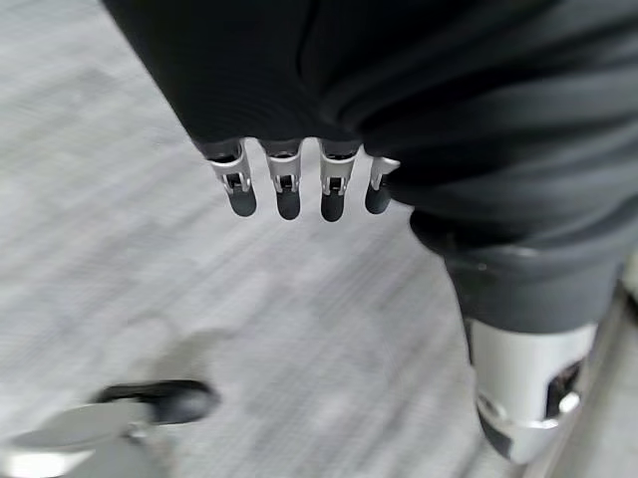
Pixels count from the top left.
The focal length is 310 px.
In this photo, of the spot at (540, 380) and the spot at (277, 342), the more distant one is the spot at (277, 342).
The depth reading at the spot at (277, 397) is 59.1 centimeters.
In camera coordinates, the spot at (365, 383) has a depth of 65.5 centimeters.
